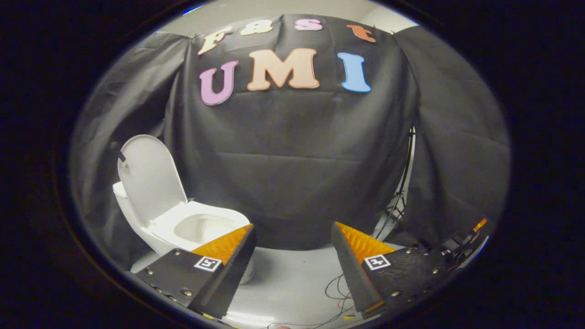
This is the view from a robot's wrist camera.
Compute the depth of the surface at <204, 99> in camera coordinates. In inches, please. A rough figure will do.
~28in

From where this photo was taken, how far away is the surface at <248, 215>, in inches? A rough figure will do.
~35in

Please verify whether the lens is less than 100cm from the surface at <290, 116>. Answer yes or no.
yes

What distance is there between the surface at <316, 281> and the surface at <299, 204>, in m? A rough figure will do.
~0.53m

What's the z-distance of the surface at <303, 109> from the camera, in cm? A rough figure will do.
~66cm

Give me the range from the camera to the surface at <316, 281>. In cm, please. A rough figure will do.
~57cm

